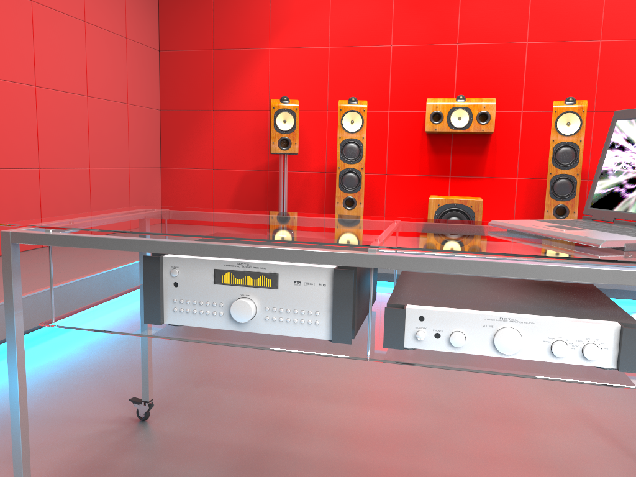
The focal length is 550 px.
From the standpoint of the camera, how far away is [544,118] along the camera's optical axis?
13.5ft

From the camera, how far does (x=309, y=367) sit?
2249 millimetres

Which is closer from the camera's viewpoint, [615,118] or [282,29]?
[615,118]

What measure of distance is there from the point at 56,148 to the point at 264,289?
305cm

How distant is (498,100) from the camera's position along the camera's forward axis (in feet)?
13.7

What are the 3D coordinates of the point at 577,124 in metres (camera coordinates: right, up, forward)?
(1.69, 0.74, 3.58)

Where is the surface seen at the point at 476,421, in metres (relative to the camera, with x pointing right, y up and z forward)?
(0.52, -0.60, 1.82)

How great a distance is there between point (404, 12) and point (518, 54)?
924 millimetres

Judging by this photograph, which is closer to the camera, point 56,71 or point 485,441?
point 485,441

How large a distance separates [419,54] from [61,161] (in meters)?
2.71

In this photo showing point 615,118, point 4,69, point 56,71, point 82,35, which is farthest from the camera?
point 82,35

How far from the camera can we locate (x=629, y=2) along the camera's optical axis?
3.88 m

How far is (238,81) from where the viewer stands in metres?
4.62

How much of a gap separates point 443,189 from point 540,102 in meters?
0.95

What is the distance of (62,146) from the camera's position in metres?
3.64

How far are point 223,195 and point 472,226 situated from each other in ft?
12.1

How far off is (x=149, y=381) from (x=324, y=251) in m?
1.00

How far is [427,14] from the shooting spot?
4.21 meters

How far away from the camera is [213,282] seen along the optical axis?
3.59 feet

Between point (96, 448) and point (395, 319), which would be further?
point (96, 448)

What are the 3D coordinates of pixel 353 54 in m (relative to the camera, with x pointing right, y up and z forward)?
(0.28, 1.46, 4.37)

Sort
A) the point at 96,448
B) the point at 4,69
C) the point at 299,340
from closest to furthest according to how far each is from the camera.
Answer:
1. the point at 299,340
2. the point at 96,448
3. the point at 4,69

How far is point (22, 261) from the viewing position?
3050 mm
